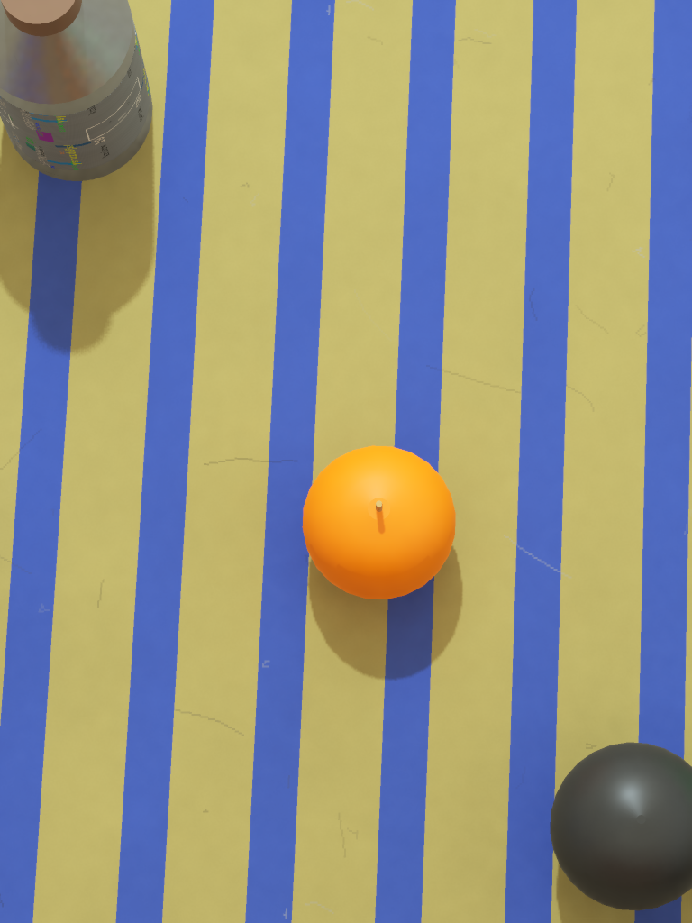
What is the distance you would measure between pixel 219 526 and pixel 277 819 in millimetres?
122

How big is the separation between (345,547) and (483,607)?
0.077 metres

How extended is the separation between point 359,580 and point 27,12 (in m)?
0.253

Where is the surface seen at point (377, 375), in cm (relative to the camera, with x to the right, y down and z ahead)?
(1.3, -3.6, 114.5)

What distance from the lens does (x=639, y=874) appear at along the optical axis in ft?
3.425

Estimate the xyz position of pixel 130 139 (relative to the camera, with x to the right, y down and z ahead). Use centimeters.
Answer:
(-8.9, -13.3, 114.5)

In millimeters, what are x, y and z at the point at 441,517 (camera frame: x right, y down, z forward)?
(38, 22, 1085)

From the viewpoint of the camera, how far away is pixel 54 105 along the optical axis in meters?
1.071

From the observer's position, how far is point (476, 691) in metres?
1.117

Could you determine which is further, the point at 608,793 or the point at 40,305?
the point at 40,305

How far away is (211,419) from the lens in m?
1.142

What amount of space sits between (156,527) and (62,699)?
8.0 cm

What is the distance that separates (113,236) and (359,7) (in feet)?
0.473

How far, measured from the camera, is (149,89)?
1.153 meters

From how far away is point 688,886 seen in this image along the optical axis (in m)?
1.059

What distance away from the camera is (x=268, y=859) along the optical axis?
3.622 feet

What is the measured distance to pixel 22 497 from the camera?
44.72 inches

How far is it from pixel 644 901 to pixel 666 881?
0.013 meters

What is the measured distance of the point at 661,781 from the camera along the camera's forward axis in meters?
1.049
